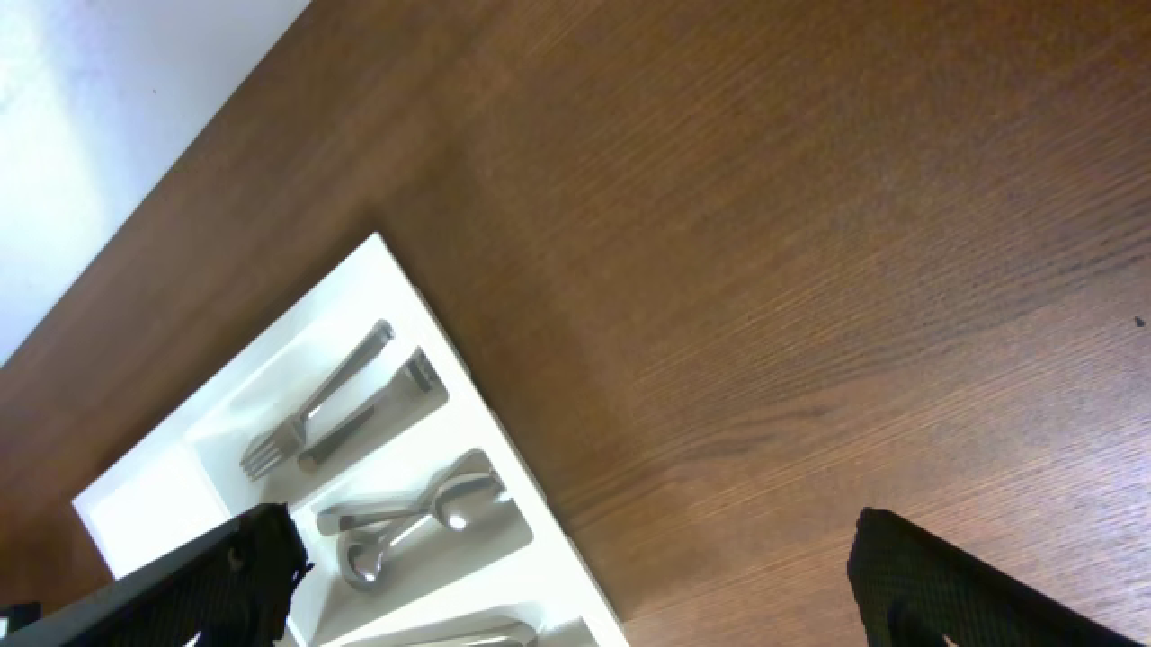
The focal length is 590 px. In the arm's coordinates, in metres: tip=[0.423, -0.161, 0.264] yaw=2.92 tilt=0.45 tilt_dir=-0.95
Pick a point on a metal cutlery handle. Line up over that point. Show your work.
Metal cutlery handle: pixel (382, 335)
Where the gripper would land: (729, 324)
Error right in the image ~ -0.245 m
Error up in the image ~ -0.019 m
Image right, in the arm's axes = (cos(yaw), sin(yaw)) = (cos(2.92), sin(2.92)) = (-0.976, 0.220)
Image up, in the arm's axes = (-sin(yaw), cos(yaw)) = (-0.220, -0.976)
Move = error right * image right + error up * image up = -0.245 * (-0.976, 0.220) + (-0.019) * (-0.220, -0.976) = (0.243, -0.035) m
Goal = tip + move = (0.423, -0.161) + (0.243, -0.035) = (0.666, -0.196) m
Distance to move = sqrt(0.243**2 + (-0.035)**2) = 0.246 m
Lined up already (within 0.02 m)? 0.246 >= 0.02, so no
